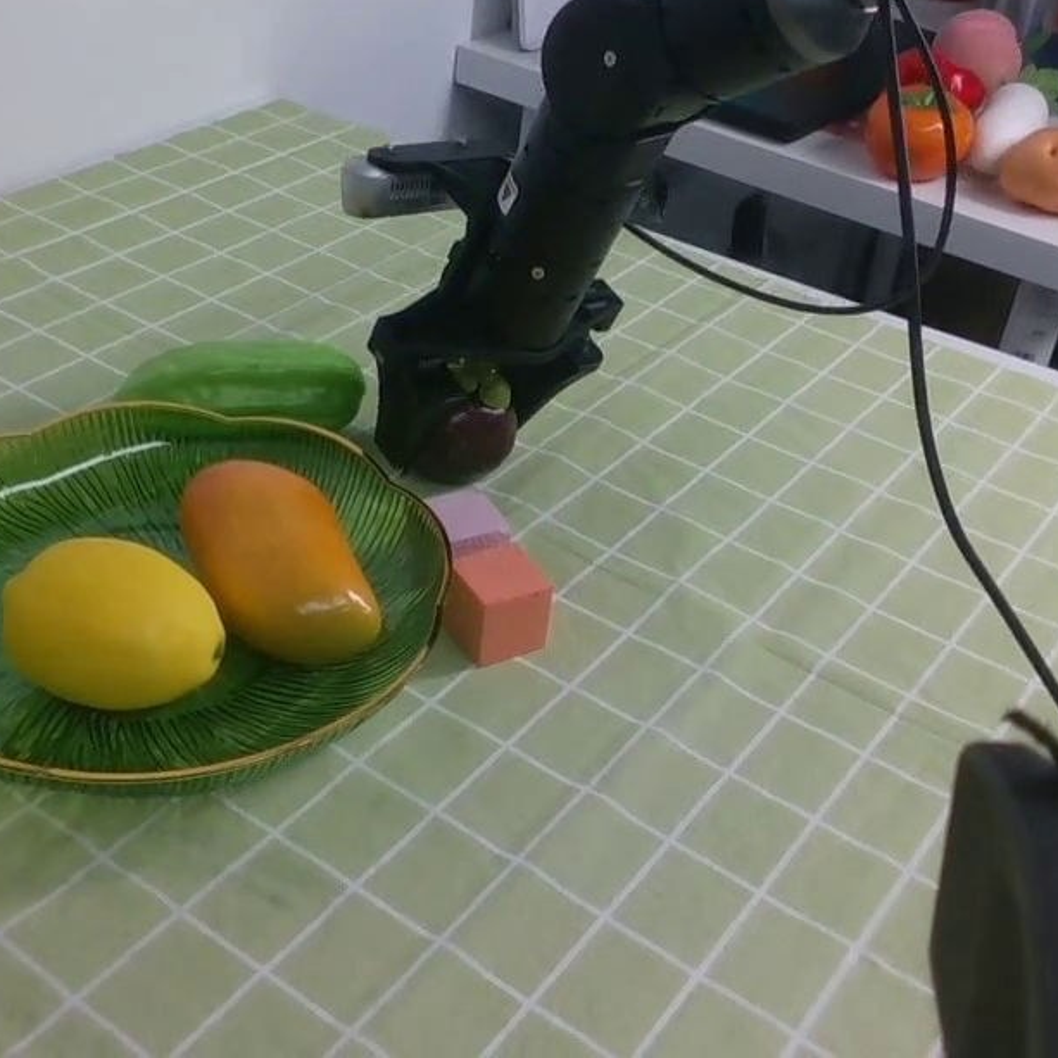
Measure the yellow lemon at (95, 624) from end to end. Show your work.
Actual size ≈ 7.9 cm
Edge pixels: (4, 624), (221, 624)
Size in pixels = 221 - 4 = 217 px
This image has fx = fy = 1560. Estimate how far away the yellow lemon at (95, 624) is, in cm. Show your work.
Distance = focal length × actual size / size in pixels = 1560 × 7.9 / 217 = 56.8 cm
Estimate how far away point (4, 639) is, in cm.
59.3
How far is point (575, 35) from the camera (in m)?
0.612
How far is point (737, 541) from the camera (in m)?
0.740
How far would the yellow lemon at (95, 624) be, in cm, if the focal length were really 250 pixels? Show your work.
Distance = focal length × actual size / size in pixels = 250 × 7.9 / 217 = 9.1 cm
